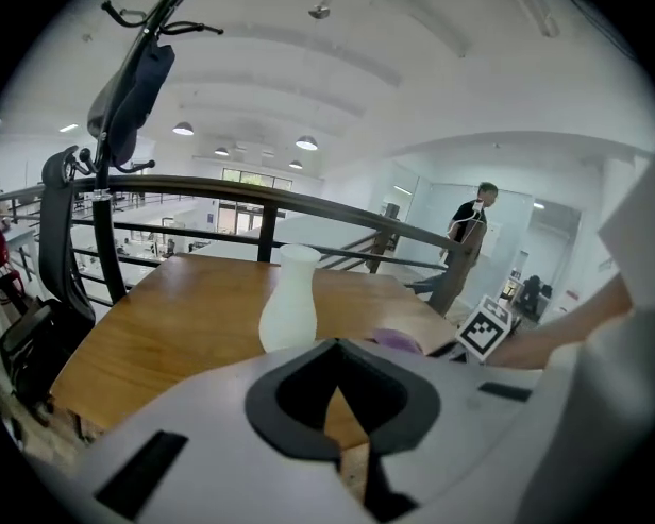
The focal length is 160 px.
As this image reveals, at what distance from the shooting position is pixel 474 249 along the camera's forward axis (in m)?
1.171

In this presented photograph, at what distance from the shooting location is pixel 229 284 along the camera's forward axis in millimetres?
429

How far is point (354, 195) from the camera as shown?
12.227 ft

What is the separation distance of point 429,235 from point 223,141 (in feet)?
21.905

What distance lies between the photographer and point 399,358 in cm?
7.6

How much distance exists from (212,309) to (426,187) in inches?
182.78

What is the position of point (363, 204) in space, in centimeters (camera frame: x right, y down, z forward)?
(79.1, -128.4, 340.8)

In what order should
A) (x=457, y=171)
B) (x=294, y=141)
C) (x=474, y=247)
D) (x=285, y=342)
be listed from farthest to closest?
(x=294, y=141) → (x=457, y=171) → (x=474, y=247) → (x=285, y=342)

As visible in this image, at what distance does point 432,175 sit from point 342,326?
4540 millimetres

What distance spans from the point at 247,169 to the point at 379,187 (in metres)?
4.945

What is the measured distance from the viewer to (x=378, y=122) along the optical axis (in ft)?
8.250

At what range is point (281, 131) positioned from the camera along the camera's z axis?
3.934m

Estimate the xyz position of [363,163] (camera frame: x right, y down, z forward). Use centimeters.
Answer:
(83.1, -234.1, 338.1)

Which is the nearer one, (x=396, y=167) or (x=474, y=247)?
(x=474, y=247)

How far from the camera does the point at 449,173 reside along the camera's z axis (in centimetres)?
287.4

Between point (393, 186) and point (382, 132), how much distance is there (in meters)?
1.282

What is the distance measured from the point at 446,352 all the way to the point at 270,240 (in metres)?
0.716

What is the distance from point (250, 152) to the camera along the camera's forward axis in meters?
4.735

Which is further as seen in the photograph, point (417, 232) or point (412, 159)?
point (412, 159)

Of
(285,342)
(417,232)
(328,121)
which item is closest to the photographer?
(285,342)

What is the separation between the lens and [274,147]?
15.383 ft

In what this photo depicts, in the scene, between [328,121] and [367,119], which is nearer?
[367,119]

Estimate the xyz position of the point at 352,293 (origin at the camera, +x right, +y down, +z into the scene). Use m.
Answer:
(0.088, 0.113, 0.557)
